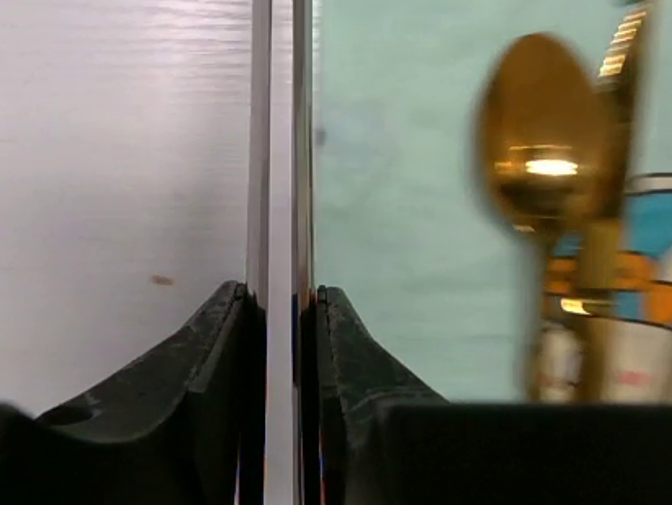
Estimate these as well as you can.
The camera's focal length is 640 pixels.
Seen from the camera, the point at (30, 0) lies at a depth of 19.4 centimeters.
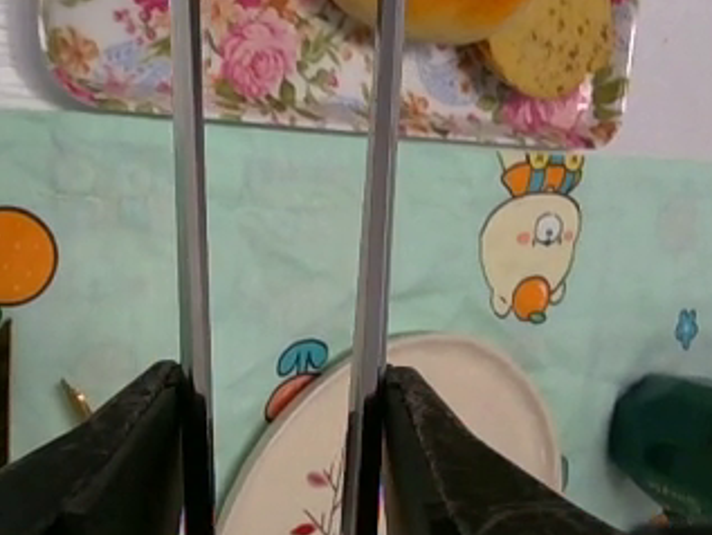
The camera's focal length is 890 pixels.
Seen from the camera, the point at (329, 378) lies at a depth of 37.0 centimeters.
